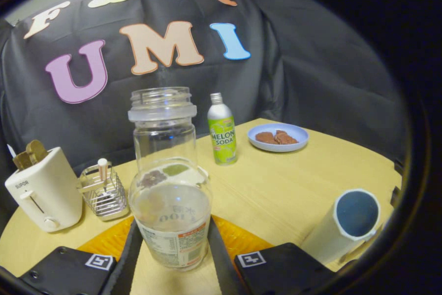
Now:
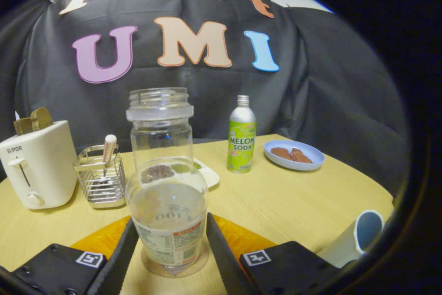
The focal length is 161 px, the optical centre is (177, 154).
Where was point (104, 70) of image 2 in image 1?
[82, 89]
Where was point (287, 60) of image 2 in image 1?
[257, 45]
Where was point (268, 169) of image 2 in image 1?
[254, 156]
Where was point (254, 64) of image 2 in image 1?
[225, 55]
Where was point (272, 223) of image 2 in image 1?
[264, 209]
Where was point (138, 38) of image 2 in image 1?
[107, 51]
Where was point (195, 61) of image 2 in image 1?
[168, 63]
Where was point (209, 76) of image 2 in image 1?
[184, 75]
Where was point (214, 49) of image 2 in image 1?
[184, 48]
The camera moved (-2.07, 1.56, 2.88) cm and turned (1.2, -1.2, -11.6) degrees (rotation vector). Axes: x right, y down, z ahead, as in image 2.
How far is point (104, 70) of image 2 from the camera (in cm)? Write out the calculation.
In image 1: (82, 89)
Lens distortion: too large to triangulate
Depth ≈ 48.3 cm
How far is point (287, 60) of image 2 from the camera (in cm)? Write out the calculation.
In image 1: (257, 45)
Lens distortion: too large to triangulate
Depth ≈ 61.4 cm
